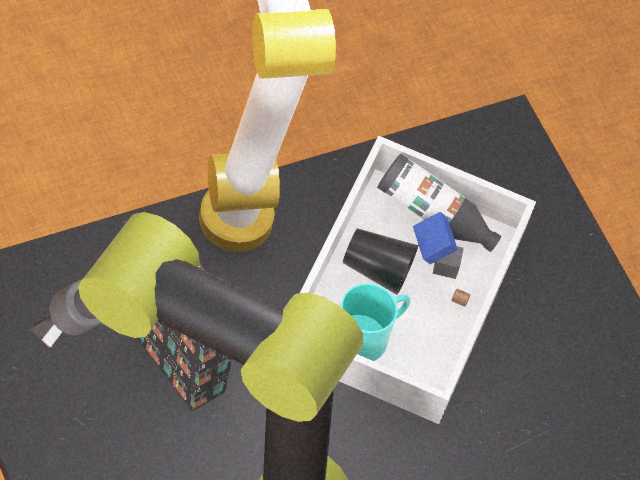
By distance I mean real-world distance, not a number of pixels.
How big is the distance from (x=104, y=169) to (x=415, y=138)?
0.908 meters

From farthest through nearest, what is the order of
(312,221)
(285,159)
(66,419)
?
1. (285,159)
2. (312,221)
3. (66,419)

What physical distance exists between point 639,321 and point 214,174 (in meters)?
0.688

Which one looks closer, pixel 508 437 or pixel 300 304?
pixel 300 304

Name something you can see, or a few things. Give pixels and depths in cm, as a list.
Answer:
- box [435, 238]: 357.9 cm
- mug [374, 315]: 356.9 cm

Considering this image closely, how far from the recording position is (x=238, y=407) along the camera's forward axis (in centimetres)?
347.8

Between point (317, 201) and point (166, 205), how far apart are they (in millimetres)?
233

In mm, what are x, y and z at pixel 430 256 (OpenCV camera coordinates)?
(164, 25, 3576)

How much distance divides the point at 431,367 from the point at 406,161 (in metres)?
0.320

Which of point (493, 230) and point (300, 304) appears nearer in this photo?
point (300, 304)

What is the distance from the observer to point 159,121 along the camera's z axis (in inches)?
179.76

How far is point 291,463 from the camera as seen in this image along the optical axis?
307.4 cm

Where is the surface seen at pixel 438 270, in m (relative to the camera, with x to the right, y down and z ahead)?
(0.179, 0.046, 3.627)

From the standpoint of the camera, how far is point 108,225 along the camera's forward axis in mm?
3611

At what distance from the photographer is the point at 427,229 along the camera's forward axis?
3592mm

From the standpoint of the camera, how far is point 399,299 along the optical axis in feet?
11.527

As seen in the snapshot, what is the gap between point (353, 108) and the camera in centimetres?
464.2

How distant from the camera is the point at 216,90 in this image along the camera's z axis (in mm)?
4622
